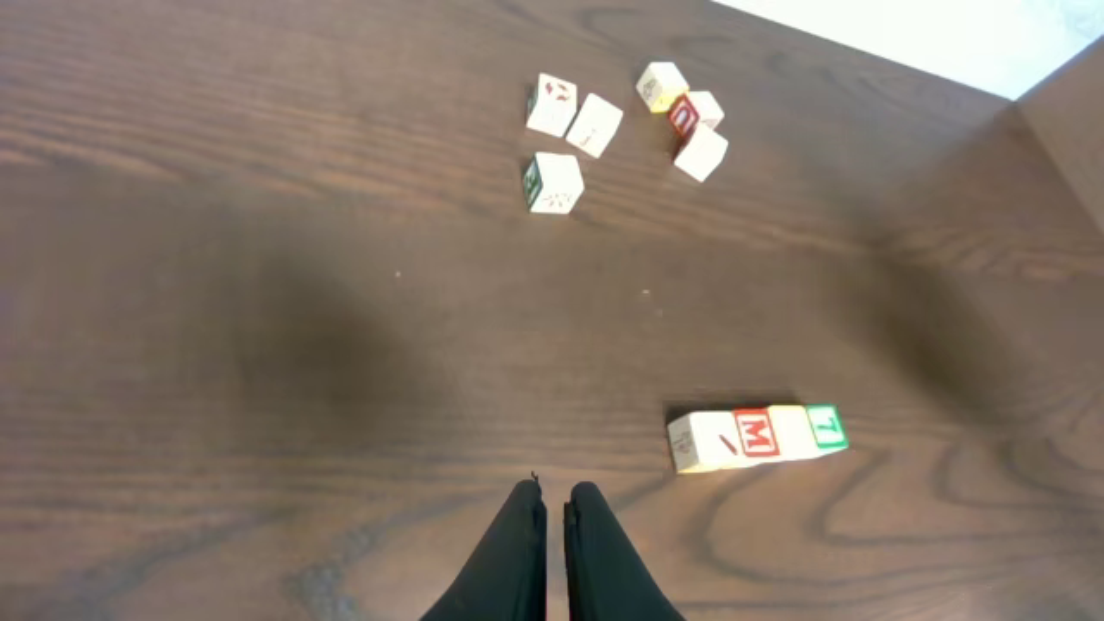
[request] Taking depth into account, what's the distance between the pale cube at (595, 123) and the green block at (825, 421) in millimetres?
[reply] 265
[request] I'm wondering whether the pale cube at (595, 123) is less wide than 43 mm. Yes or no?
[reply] yes
